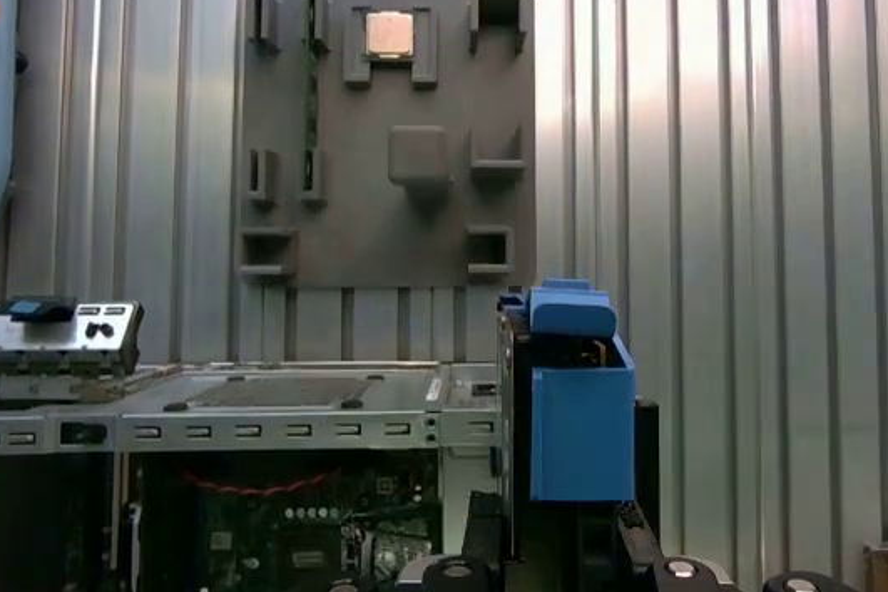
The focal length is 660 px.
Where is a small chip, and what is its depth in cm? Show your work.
Location: (385, 32)
Opposite edges: (389, 12), (389, 59)
Size in pixels = 59 - 12 = 47 px
Physical size ≈ 3.3 cm
Depth = focal length · physical size / size in pixels = 660 · 3.3 / 47 = 46.3 cm
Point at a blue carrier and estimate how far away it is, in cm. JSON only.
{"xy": [577, 420], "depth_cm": 12.8}
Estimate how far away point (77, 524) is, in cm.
42.9
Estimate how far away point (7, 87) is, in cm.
42.3
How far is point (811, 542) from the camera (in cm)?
48.2
